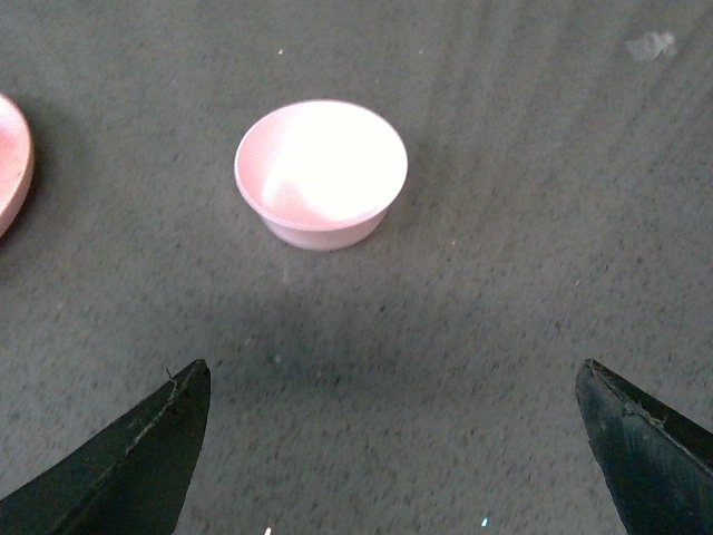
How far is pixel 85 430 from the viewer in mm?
252

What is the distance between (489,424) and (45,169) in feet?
1.25

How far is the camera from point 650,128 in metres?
0.41

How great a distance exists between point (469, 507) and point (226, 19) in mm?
508

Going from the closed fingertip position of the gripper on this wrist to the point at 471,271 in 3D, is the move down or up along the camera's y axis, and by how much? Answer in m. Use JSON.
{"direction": "up", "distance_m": 0.024}

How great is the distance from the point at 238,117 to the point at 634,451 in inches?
15.33

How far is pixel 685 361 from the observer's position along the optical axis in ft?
0.94

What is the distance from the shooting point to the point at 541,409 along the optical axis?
269 millimetres

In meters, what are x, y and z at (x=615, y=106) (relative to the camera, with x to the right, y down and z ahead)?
(0.251, -0.162, 0.426)

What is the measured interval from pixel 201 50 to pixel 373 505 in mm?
439

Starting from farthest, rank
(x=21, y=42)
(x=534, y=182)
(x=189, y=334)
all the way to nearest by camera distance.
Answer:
1. (x=21, y=42)
2. (x=534, y=182)
3. (x=189, y=334)

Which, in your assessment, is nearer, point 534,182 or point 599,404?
point 599,404

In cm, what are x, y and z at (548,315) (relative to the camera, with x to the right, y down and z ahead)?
(13.1, 3.0, 30.3)

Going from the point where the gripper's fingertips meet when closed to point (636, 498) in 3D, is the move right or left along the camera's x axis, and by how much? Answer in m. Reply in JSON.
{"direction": "right", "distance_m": 0.044}

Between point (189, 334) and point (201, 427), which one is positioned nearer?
point (201, 427)

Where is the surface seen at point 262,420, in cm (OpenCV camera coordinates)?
(-5.5, 8.7, 25.9)

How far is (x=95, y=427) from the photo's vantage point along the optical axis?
0.25m

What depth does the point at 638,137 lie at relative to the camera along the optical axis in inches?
15.93

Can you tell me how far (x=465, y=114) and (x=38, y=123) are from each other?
37.8 centimetres

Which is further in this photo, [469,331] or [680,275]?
[680,275]

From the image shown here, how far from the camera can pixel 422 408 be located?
267 mm

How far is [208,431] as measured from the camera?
255mm

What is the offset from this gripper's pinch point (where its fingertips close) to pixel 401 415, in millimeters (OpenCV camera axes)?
(19, 62, 164)

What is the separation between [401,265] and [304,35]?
300mm

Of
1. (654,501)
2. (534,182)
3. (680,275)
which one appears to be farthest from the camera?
(534,182)

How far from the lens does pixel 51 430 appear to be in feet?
0.82

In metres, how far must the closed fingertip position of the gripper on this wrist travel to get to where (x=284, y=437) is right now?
0.18
